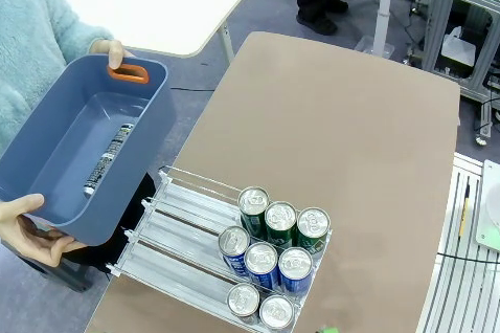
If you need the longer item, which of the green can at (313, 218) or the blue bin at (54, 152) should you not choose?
the green can
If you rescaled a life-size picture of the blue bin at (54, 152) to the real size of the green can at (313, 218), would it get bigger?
no
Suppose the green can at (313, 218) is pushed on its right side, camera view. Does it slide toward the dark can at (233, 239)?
yes
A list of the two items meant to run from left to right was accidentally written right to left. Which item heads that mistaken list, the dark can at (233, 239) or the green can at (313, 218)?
the green can
